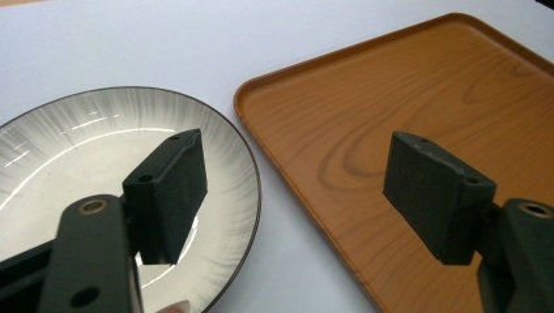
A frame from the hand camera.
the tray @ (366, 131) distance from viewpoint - 10.3 inches
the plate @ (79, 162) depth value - 8.0 inches
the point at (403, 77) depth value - 12.4 inches
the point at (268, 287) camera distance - 7.0 inches
